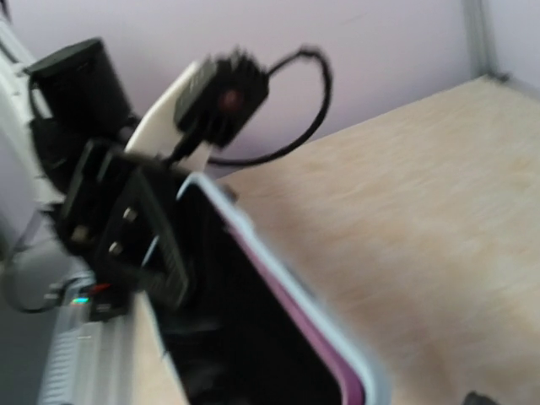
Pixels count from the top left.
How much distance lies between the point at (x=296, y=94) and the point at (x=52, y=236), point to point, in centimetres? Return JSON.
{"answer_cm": 55.3}
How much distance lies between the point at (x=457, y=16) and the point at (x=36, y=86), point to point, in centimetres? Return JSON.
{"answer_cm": 78.1}
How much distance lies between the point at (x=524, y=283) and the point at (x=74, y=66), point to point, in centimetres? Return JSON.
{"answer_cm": 42.4}
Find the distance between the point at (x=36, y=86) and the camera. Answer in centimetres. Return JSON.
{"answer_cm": 26.4}
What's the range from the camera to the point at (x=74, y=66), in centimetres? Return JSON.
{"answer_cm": 25.8}
